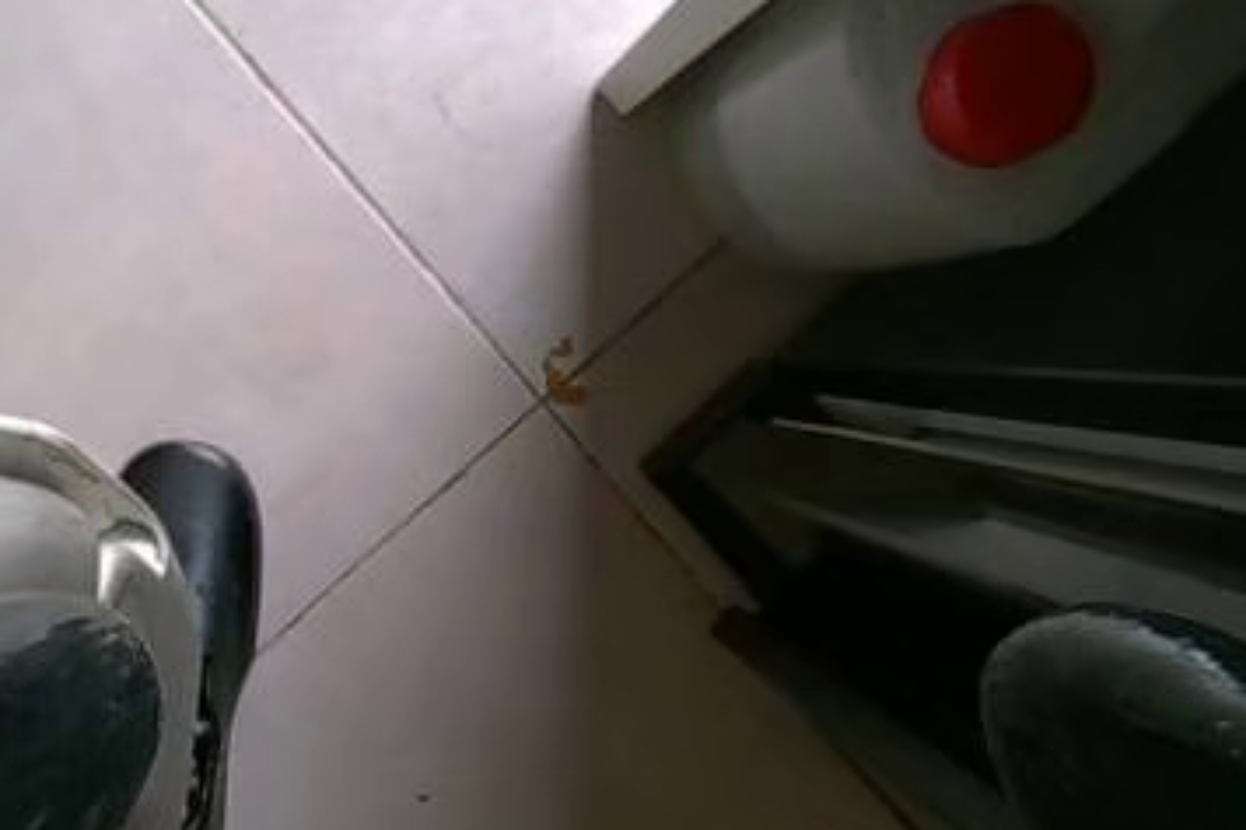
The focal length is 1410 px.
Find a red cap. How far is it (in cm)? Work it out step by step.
Position in the image: (1065, 50)
Opposite edges: (918, 85), (1093, 85)
Size in pixels = 1093 - 918 = 175 px
True size ~ 4.7 cm
Depth = focal length * true size / size in pixels = 1410 * 4.7 / 175 = 37.9 cm
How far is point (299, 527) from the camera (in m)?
0.631
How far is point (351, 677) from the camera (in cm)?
64.2
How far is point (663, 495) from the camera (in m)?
0.635
